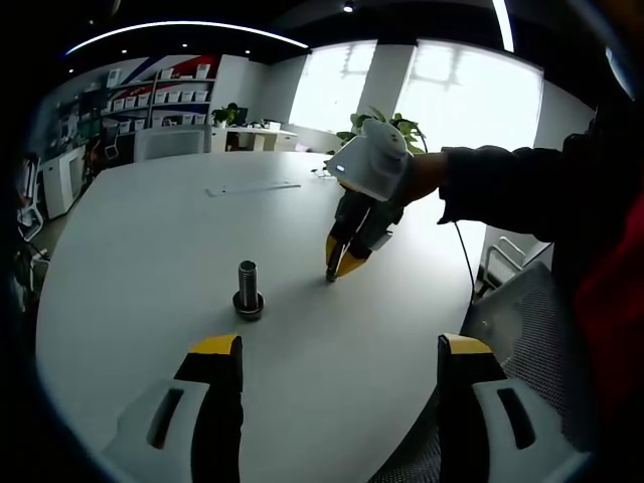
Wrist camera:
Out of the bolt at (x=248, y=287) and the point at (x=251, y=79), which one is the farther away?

Farther: the point at (x=251, y=79)

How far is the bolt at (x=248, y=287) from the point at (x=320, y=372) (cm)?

Around 11.1 centimeters.

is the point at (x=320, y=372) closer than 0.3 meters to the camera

yes

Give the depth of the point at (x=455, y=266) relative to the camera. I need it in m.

Close to 0.464 meters.

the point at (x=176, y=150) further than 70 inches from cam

no

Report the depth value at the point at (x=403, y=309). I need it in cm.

Looks like 29.3 centimeters.

